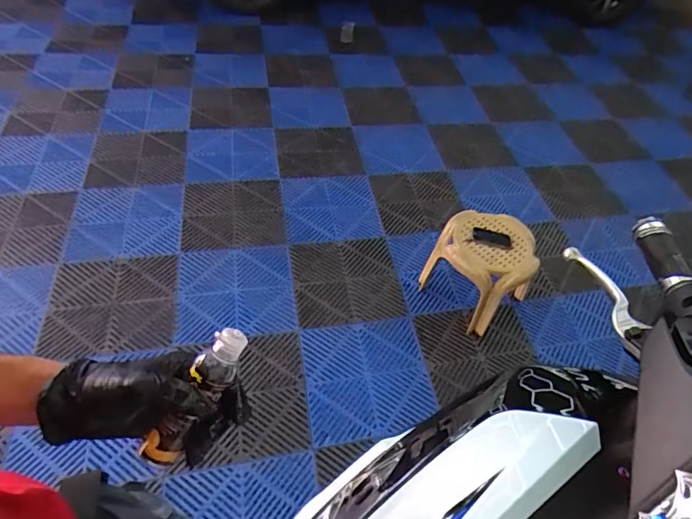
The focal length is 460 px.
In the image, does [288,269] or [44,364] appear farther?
[288,269]

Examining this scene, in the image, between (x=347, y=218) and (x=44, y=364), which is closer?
(x=44, y=364)

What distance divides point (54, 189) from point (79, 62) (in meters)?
0.734

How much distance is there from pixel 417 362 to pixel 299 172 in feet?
3.469

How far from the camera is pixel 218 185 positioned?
1.798m

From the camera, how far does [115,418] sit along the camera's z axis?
1.269ft

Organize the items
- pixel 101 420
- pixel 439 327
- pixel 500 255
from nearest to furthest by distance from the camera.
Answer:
pixel 101 420, pixel 500 255, pixel 439 327

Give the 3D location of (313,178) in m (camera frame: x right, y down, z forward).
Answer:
(-0.135, -0.343, 1.936)

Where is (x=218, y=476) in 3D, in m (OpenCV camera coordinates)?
(-0.327, 0.561, 1.212)

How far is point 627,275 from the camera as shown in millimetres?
1752

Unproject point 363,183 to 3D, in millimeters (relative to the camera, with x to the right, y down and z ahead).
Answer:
(77, -324, 1936)

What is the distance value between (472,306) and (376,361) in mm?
411

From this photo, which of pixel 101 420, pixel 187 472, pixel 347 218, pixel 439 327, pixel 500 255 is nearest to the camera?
pixel 101 420

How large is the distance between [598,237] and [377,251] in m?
0.931

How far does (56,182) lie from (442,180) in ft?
4.990

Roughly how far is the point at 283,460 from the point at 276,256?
0.684 meters

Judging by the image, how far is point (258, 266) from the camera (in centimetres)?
162.4

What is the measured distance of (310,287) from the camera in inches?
63.34

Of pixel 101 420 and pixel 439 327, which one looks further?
pixel 439 327

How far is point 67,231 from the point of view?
5.394 feet

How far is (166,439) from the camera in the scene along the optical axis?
0.393 m

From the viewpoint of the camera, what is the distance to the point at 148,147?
1859 millimetres

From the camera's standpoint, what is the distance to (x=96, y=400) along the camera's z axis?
14.77 inches
